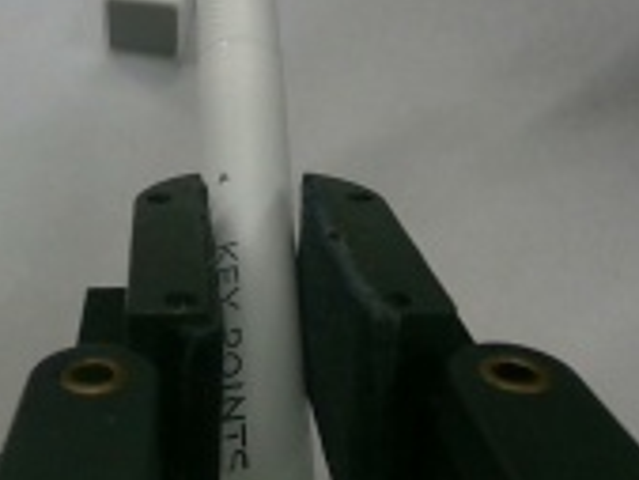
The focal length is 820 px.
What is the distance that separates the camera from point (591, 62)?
223 mm

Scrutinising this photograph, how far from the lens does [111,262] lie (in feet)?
0.539

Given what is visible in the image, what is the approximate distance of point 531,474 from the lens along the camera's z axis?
5.9 cm

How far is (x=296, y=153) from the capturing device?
0.623 ft

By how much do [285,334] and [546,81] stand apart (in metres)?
0.149

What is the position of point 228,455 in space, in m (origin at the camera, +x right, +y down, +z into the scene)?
(-0.009, 0.021, 0.083)

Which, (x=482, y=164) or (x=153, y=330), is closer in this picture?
(x=153, y=330)

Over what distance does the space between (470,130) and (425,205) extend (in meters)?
0.028

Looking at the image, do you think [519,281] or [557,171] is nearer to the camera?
[519,281]

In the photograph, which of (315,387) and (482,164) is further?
(482,164)

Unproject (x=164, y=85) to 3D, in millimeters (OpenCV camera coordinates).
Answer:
(-38, -38, 197)

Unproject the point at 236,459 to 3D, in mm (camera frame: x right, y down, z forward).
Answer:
(-8, 22, 82)

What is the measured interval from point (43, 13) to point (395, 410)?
0.566 ft

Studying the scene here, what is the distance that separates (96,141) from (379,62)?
0.250ft

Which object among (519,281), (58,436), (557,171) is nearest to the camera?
(58,436)

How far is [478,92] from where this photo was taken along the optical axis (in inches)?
8.29

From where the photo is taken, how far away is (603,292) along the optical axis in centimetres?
17.9

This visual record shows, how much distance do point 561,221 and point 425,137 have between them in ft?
0.115

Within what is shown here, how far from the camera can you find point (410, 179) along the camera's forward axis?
190 mm

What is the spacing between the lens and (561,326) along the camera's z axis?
17.3 centimetres

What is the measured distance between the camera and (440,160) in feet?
0.641

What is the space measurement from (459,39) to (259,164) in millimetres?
140

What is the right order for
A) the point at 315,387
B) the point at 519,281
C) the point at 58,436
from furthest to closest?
1. the point at 519,281
2. the point at 315,387
3. the point at 58,436
